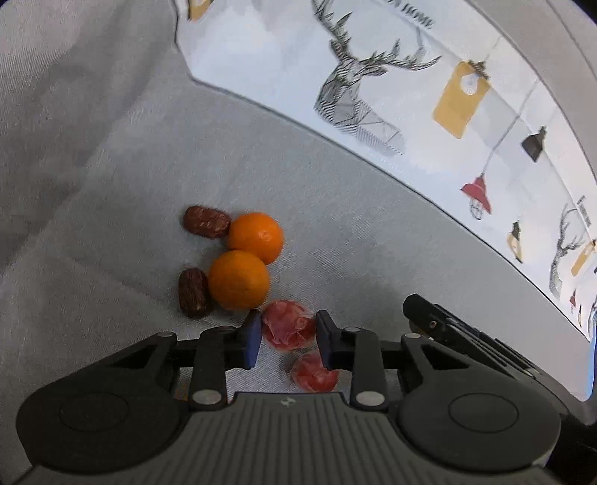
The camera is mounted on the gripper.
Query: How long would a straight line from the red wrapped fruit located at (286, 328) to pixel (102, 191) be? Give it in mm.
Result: 166 millimetres.
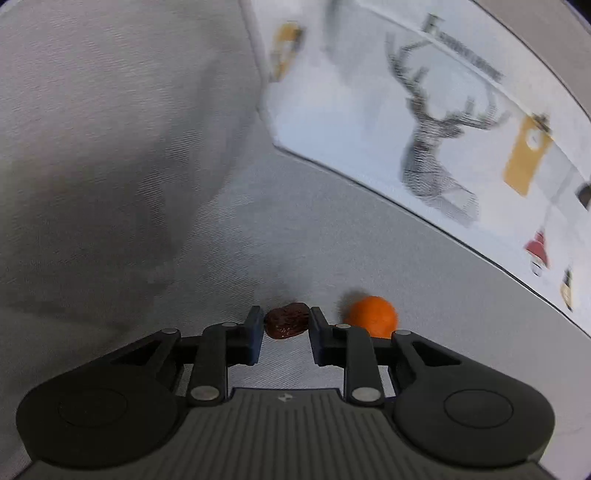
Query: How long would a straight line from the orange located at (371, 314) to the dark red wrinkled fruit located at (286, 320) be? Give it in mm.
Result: 70 millimetres.
